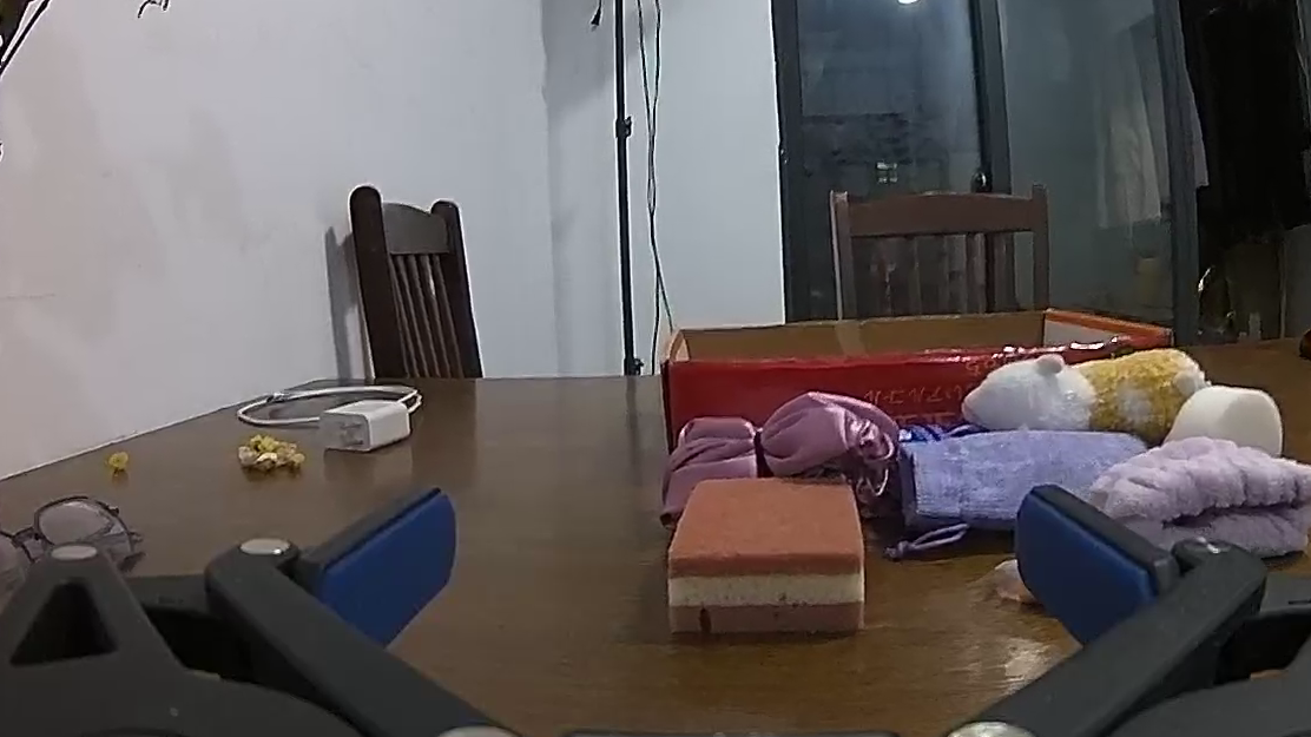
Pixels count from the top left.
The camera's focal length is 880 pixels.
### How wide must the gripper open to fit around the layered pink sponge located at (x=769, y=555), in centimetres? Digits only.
7.0

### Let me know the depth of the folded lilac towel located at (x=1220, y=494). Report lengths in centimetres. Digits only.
30.3

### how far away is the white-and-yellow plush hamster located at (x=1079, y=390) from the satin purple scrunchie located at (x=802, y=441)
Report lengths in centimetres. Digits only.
16.5

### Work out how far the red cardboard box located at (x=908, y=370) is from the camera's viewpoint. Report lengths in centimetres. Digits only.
51.3

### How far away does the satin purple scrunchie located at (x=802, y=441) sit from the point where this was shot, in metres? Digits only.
0.390

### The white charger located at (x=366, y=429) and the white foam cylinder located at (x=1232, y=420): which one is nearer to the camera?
white foam cylinder

